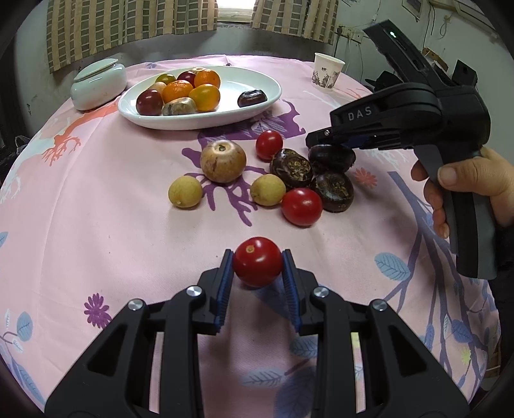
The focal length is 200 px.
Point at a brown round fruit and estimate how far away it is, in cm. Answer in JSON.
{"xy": [223, 160], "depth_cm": 15.5}
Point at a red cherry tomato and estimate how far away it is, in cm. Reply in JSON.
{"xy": [257, 262], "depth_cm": 10.3}
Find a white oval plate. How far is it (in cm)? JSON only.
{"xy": [250, 80], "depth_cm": 31.8}
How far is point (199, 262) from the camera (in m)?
0.129
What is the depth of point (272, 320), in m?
0.111
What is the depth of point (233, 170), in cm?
16.0
